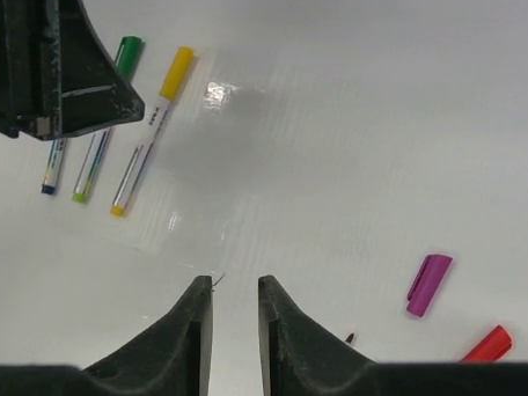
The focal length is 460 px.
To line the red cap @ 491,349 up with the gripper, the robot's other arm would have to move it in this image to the left.
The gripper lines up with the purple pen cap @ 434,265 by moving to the right.
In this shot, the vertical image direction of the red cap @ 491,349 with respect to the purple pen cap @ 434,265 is down.
